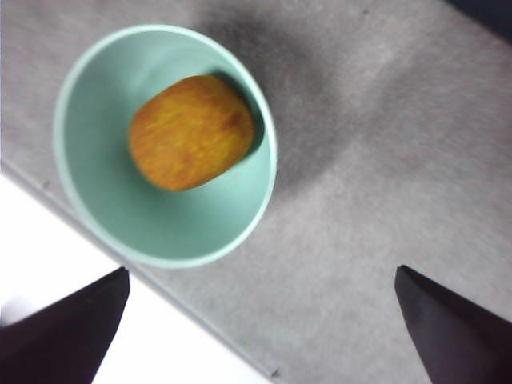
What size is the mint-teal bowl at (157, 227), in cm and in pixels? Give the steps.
Physical span ≈ 12.1 cm
Edge pixels: (165, 25), (165, 266)
Apparent span = 266 − 25 = 241 px
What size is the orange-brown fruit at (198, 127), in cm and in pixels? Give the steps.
Physical span ≈ 6.9 cm
Edge pixels: (137, 167), (242, 100)
Apparent span = √((242 − 137)² + (167 − 100)²) = 125 px
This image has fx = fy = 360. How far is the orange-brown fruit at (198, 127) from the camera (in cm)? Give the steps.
Distance from the camera = focal length × physical span / apparent span = 360 × 6.9 / 125 = 19.9 cm
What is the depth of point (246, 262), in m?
0.246
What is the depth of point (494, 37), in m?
0.181
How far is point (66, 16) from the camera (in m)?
0.237
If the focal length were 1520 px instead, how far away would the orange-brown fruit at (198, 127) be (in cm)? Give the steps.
Distance from the camera = focal length × physical span / apparent span = 1520 × 6.9 / 125 = 83.9 cm
